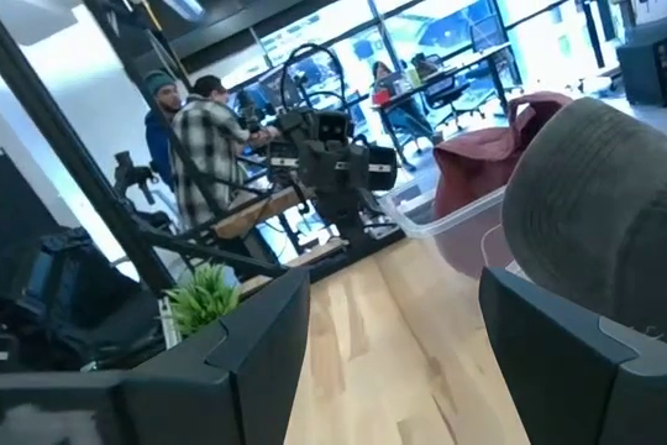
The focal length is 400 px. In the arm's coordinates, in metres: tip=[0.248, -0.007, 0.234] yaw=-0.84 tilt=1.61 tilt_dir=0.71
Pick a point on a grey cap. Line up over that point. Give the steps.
Grey cap: pixel (640, 235)
Spot straight below the gripper: below the picture
Gap right in the picture ≈ 0.113 m
Gap up in the picture ≈ 0.105 m
Picture right, in the arm's axes = (cos(yaw), sin(yaw)) = (cos(-0.84), sin(-0.84)) = (0.667, -0.745)
Picture up, in the arm's axes = (-sin(yaw), cos(yaw)) = (0.745, 0.667)
Move = gap right × picture right + gap up × picture up = 0.113 × (0.667, -0.745) + 0.105 × (0.745, 0.667) = (0.154, -0.014) m
Goal = tip + move = (0.248, -0.007) + (0.154, -0.014) = (0.402, -0.021) m
Distance to move = √(0.154² + (-0.014)²) = 0.155 m
Lined up before the move (within 0.02 m)? 0.155 ≥ 0.02, so no
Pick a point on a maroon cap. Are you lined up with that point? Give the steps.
Maroon cap: pixel (497, 156)
Spot straight below the gripper: below the picture
Gap right in the picture ≈ 0.127 m
Gap up in the picture ≈ 0.416 m
Picture right, in the arm's axes = (cos(yaw), sin(yaw)) = (cos(-0.84), sin(-0.84)) = (0.667, -0.745)
Picture up, in the arm's axes = (-sin(yaw), cos(yaw)) = (0.745, 0.667)
Move = gap right × picture right + gap up × picture up = 0.127 × (0.667, -0.745) + 0.416 × (0.745, 0.667) = (0.395, 0.183) m
Goal = tip + move = (0.248, -0.007) + (0.395, 0.183) = (0.643, 0.176) m
Distance to move = √(0.395² + 0.183²) = 0.435 m
Lined up (within 0.02 m)? 0.435 ≥ 0.02, so no
